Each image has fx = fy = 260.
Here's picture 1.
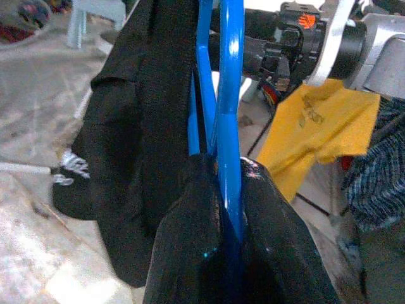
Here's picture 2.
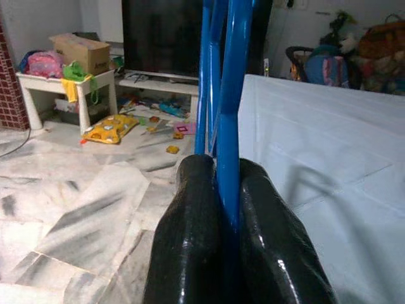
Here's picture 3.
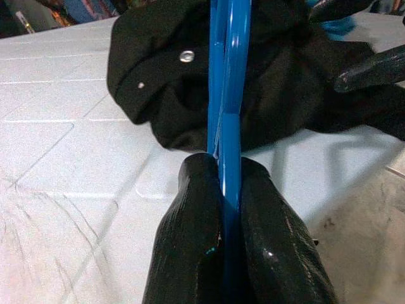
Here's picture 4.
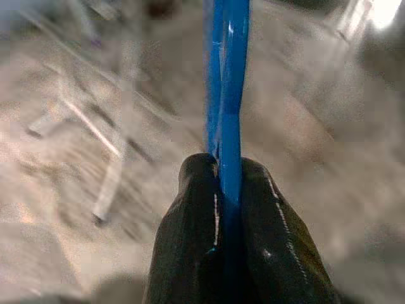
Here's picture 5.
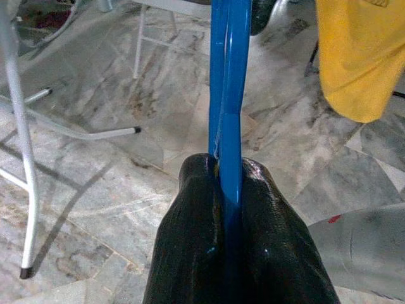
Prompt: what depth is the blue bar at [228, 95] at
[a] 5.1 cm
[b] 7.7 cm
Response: b

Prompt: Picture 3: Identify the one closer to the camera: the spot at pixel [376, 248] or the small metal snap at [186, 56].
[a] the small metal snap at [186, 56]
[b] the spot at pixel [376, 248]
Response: a

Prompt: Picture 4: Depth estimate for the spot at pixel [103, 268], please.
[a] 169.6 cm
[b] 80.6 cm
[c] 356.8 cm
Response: b

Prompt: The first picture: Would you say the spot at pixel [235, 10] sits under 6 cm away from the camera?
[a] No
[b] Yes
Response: a

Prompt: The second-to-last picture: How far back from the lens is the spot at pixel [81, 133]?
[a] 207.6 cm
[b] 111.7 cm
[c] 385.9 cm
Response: b

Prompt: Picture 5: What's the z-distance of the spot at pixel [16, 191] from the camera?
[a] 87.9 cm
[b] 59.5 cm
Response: a

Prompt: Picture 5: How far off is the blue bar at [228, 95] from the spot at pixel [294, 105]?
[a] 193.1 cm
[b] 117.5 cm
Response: b

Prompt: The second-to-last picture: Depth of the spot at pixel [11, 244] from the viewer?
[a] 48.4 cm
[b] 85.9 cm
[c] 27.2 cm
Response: b

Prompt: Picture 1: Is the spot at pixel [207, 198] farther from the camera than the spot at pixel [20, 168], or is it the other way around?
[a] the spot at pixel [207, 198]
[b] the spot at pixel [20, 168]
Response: b

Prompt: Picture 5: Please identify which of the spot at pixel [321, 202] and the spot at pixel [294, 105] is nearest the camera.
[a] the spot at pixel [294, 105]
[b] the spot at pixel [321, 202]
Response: b

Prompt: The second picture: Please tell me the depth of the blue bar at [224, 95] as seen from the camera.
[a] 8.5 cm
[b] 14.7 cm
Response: a

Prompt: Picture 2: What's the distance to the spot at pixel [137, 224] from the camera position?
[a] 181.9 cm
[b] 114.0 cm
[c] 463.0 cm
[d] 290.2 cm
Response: b

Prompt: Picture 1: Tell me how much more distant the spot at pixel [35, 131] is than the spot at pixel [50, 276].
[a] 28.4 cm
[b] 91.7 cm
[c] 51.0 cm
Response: a

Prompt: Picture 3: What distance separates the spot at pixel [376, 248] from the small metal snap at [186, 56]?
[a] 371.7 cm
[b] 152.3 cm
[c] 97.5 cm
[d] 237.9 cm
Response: c

